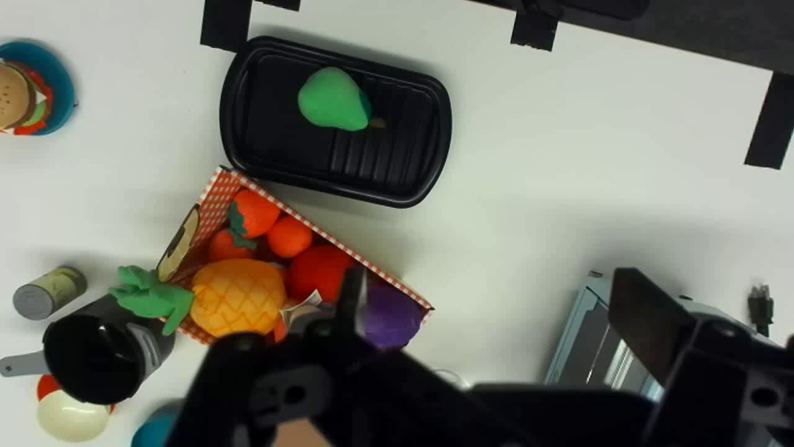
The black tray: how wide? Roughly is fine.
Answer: approximately 15 centimetres
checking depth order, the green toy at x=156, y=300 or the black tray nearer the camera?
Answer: the green toy
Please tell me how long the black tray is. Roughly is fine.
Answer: approximately 26 centimetres
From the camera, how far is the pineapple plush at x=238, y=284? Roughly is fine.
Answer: approximately 46 centimetres
